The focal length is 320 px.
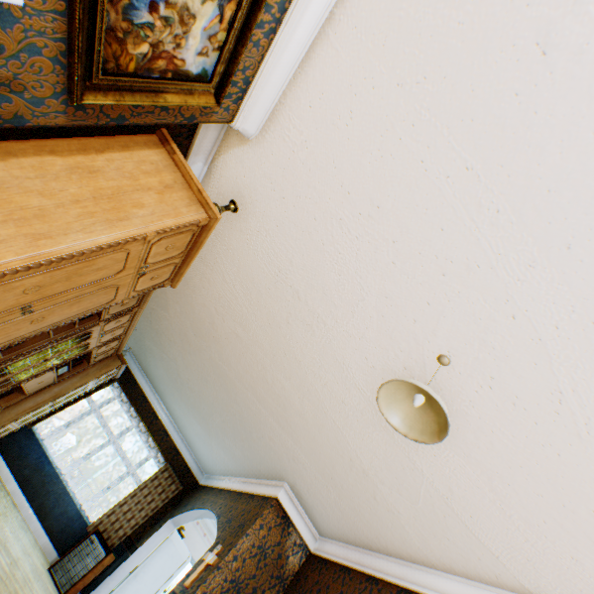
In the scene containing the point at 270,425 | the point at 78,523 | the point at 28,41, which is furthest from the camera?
the point at 78,523

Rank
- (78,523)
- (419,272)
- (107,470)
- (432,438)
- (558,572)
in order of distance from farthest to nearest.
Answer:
1. (107,470)
2. (78,523)
3. (558,572)
4. (419,272)
5. (432,438)

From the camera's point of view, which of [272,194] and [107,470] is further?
[107,470]

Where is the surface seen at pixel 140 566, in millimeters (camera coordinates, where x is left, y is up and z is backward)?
(3379, -5817, -7022)

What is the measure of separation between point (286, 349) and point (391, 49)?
3.03 m

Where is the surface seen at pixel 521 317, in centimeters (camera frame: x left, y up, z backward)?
(-146, -13, -205)

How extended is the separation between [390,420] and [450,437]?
3.05ft

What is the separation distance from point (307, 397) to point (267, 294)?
4.62 ft

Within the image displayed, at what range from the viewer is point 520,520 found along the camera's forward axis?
2670mm

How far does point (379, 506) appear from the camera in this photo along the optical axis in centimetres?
392

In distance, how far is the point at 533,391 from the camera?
2.19 m

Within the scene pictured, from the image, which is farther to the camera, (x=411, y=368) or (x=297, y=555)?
(x=297, y=555)

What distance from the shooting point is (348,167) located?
242cm

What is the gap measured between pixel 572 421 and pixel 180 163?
11.4ft

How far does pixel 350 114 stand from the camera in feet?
7.39

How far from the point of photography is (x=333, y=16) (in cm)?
206

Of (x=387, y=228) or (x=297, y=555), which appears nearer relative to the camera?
(x=387, y=228)

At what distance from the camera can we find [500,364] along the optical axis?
7.41 feet

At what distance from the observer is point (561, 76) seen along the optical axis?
59.3 inches

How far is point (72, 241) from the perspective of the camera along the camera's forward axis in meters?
2.04

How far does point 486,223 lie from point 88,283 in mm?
2910

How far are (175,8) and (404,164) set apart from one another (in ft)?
5.17

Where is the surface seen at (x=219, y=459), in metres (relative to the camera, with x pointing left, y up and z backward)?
(1.75, -3.68, -7.29)
